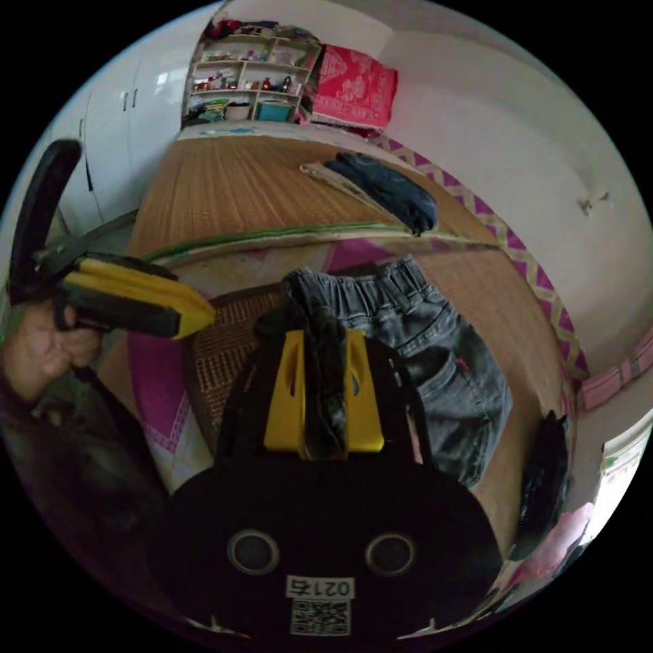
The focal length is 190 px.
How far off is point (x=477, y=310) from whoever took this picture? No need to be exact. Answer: 41 centimetres
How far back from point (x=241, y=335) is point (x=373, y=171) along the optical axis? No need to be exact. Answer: 26 centimetres
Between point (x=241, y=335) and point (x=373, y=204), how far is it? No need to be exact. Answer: 48 centimetres
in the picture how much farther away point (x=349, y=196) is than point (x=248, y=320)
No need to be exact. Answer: 24 centimetres
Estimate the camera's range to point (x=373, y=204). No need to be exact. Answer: 45 centimetres
